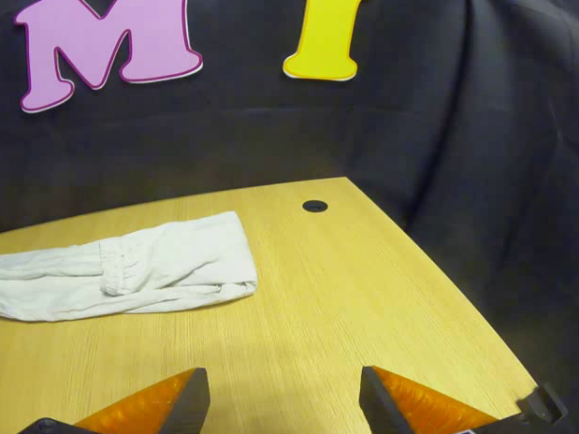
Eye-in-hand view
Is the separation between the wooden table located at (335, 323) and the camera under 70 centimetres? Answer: Yes
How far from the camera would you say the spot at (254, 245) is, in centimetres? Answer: Roughly 54.6 centimetres.
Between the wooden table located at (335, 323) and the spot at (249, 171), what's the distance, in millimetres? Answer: Looks like 453 millimetres.
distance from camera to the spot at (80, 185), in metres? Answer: About 0.558 metres.
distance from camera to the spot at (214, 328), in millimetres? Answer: 377 millimetres, roughly.
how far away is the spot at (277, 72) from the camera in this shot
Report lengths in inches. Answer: Around 21.3 inches.
